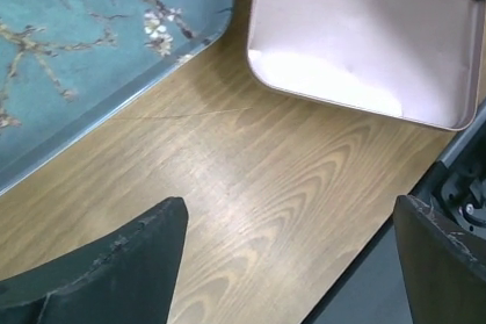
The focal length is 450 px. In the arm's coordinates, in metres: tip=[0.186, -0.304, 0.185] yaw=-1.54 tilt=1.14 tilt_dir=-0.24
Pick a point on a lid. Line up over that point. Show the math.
Lid: at (371, 1)
Spot straight below the gripper: (159, 224)
Error right in the picture ≈ 0.128 m
Error up in the picture ≈ 0.158 m
Picture right, in the arm's axes = (cos(yaw), sin(yaw)) = (cos(-1.54), sin(-1.54)) = (0.031, -1.000)
Picture up, in the arm's axes = (-sin(yaw), cos(yaw)) = (1.000, 0.031)
Move = error right × picture right + error up × picture up = 0.128 × (0.031, -1.000) + 0.158 × (1.000, 0.031) = (0.162, -0.123) m
Goal = tip + move = (0.186, -0.304) + (0.162, -0.123) = (0.348, -0.427) m
Distance to move = √(0.162² + (-0.123)²) = 0.203 m
Lined up already (within 0.02 m)? 0.203 ≥ 0.02, so no
